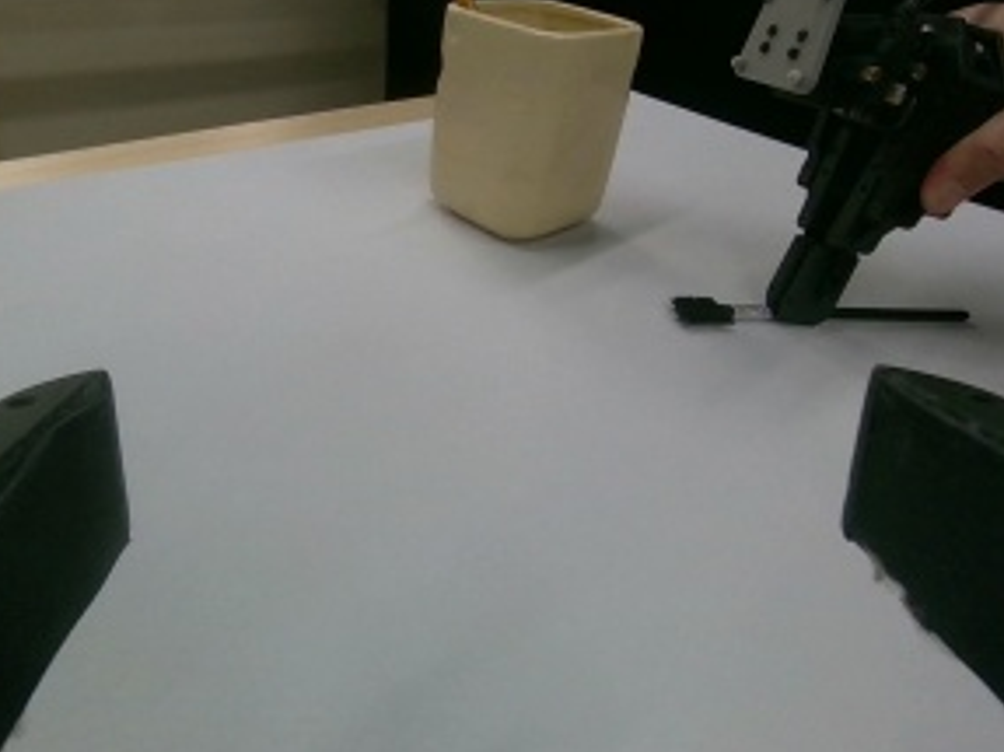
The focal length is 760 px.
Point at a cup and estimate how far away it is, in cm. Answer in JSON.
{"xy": [533, 113], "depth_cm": 37.1}
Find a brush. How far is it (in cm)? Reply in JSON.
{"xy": [704, 309], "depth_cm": 36.5}
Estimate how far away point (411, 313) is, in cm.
34.4
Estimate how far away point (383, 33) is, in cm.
191.2
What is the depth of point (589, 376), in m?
0.316
